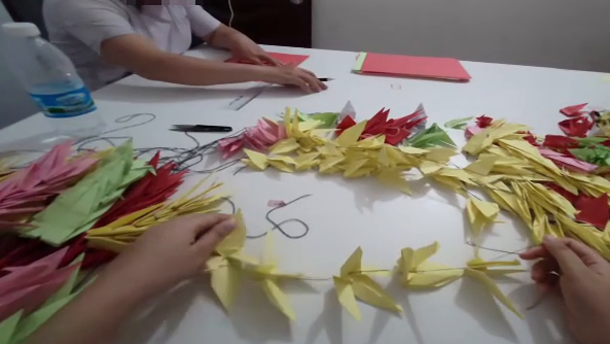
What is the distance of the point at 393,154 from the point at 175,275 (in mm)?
291

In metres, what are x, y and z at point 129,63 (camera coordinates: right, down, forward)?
(-0.387, -0.328, 0.776)

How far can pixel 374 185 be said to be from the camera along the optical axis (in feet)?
1.53

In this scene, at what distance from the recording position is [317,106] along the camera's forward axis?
0.70 metres

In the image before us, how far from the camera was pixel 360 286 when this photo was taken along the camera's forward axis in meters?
0.34

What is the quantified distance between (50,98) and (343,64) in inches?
26.83

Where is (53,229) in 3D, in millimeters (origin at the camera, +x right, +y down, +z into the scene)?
(-238, 69, 386)

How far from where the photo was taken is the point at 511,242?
366mm

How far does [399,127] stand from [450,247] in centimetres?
28.2

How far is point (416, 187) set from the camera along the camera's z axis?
1.503 ft

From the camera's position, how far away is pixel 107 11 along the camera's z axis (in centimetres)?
72.1

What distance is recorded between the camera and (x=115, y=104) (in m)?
0.75

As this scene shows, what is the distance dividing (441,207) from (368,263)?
145 mm

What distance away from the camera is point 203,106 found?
0.71m

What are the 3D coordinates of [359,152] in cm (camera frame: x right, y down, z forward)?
(8.5, -3.9, 48.4)

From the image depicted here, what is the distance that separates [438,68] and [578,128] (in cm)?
45.8

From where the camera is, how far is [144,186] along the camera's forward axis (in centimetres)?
44.9

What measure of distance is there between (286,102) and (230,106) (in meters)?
0.12

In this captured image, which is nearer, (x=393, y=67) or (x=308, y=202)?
(x=308, y=202)
